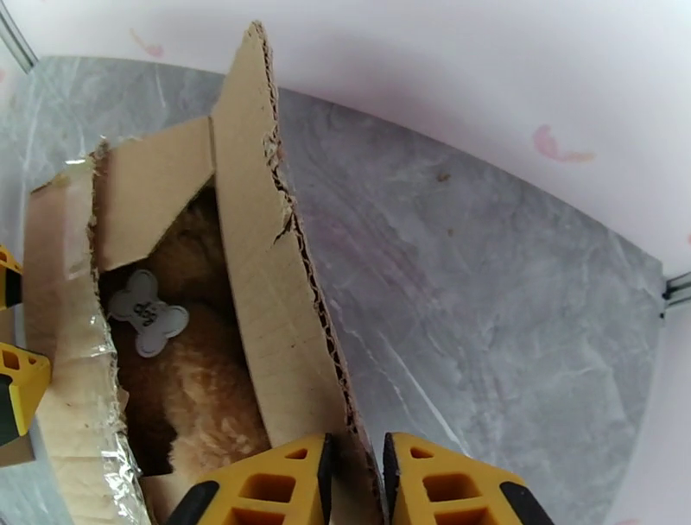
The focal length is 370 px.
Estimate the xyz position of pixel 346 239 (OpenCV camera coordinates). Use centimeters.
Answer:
(-0.8, -2.1, 32.2)

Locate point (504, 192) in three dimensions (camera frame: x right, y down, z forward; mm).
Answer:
(154, -74, 351)

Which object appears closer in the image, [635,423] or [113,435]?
[113,435]

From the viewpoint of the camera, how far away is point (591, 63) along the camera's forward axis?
19.3cm

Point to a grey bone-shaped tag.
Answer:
(146, 324)

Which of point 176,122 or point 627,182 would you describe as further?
point 176,122

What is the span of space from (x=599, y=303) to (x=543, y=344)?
94mm

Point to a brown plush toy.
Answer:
[208, 380]

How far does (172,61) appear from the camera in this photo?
1.170ft

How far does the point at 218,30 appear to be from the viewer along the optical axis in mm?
294

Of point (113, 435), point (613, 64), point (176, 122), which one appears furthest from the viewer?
point (176, 122)

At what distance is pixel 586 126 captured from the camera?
252 millimetres

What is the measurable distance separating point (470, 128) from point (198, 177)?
0.869ft

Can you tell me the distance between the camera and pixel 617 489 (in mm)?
275

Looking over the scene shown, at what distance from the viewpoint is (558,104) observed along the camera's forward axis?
0.249m

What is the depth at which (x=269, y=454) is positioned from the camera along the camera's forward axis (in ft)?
0.242

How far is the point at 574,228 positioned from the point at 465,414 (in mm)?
234

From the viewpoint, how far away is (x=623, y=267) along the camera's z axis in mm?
346

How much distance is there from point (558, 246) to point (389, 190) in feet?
0.620
